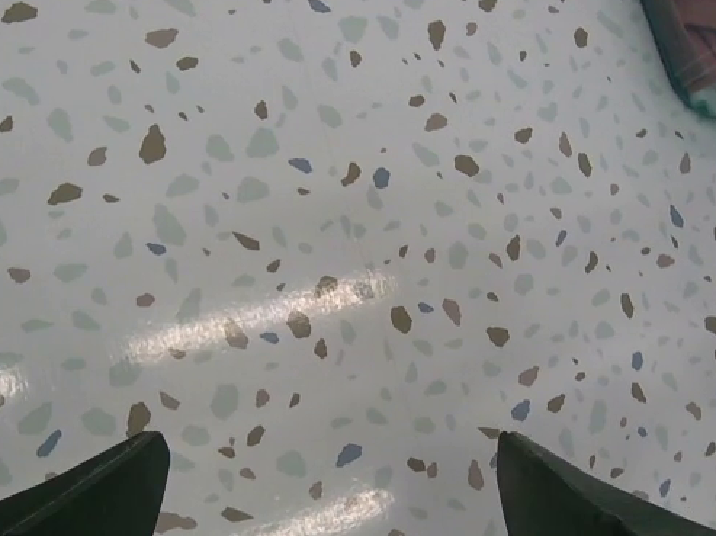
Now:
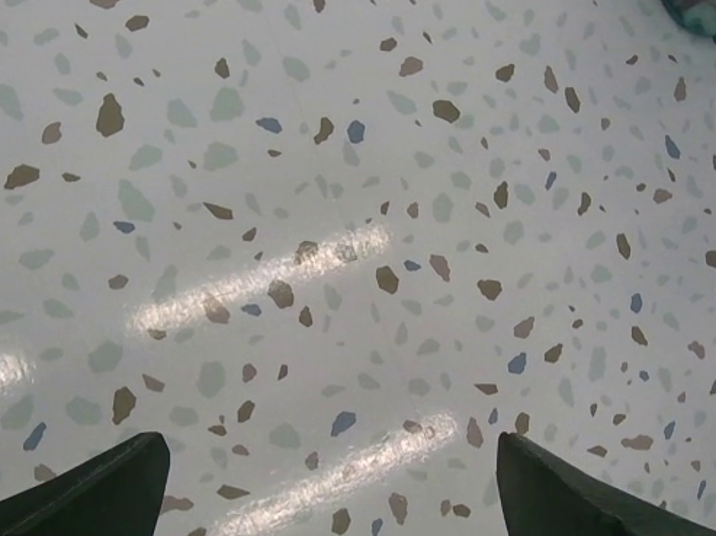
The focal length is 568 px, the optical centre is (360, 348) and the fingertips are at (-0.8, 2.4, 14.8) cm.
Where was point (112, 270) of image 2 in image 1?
[140, 289]
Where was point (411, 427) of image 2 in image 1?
[415, 465]
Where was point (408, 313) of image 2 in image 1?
[419, 353]
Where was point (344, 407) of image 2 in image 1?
[351, 439]
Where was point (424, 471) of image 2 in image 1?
[425, 509]
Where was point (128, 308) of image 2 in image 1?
[152, 326]
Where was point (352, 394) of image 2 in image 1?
[359, 427]
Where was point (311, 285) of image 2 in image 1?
[328, 318]
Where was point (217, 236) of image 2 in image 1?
[243, 265]
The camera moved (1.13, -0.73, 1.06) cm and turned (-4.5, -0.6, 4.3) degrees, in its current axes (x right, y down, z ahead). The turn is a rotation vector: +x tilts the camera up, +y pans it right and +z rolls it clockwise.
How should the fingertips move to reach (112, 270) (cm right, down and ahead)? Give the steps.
Same point in image 1: (140, 289)
Lens distortion: small
Corrected for the turn = (140, 289) rotated by (4.5, 0.6, -4.3) degrees = (139, 260)
Disparity in x = 139 − 112 = 27 px
Pixels from centre = 139 − 360 = -221 px
Depth = (focal length × move right − pixels from centre × move ahead) ÷ disparity = (568 × 1.13 − (-221) × 1.06) ÷ 27 = (641.84 − (-234.26)) ÷ 27 = 876.1 ÷ 27 = 32.4 cm
Right of the camera ≈ -14.3 cm
Down from the camera ≈ -4.5 cm
From the fingertips = (right, down, depth) − fingertips = (-14.3, -4.5, 32.4) − (-0.8, 2.4, 14.8) = (-13.5, -6.9, 17.6) cm
Would the fingertips close on that exact spot? no
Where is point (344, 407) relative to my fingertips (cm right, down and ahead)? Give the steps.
Same point in image 1: (351, 439)
Lens distortion: small
Corrected for the turn = (351, 439) rotated by (4.5, 0.6, -4.3) degrees = (362, 394)
Disparity in x = 362 − 344 = 18 px
Pixels from centre = 362 − 360 = 2 px
Depth = (focal length × move right − pixels from centre × move ahead) ÷ disparity = (568 × 1.13 − 2 × 1.06) ÷ 18 = (641.84 − 2.12) ÷ 18 = 639.72 ÷ 18 = 35.5 cm
Right of the camera = (x − centre x) × depth ÷ focal length = (344 − 360) × 35.5 ÷ 568 = -1.0 cm
Down from the camera = (y − centre y) × depth ÷ focal length = (407 − 348) × 35.5 ÷ 568 = 3.7 cm
From the fingertips = (right, down, depth) − fingertips = (-1.0, 3.7, 35.5) − (-0.8, 2.4, 14.8) = (-0.2, 1.3, 20.7) cm
Would the fingertips close on that exact spot? no
